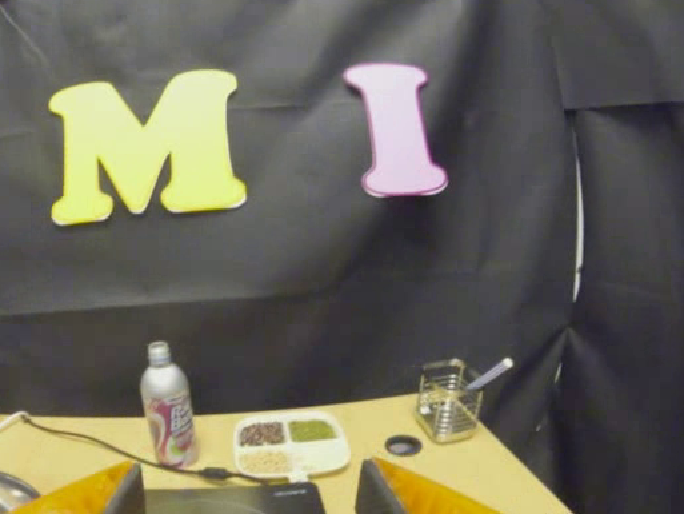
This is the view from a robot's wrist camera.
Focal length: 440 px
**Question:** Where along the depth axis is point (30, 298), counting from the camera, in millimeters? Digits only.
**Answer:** 632

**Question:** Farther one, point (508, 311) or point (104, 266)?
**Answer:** point (508, 311)

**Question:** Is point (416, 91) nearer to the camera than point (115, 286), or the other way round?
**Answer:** point (115, 286)

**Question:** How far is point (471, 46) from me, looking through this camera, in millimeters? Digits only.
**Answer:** 798

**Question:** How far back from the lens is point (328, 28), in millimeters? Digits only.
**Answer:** 746

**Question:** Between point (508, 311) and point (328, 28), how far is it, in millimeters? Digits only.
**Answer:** 740

